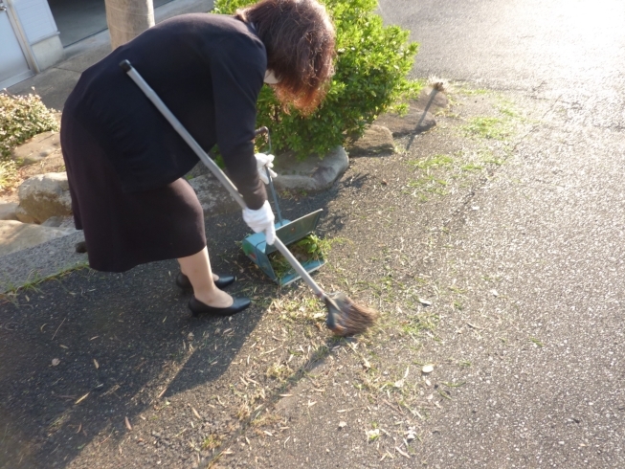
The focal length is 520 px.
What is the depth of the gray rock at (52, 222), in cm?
422.3
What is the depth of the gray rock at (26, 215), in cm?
437.1
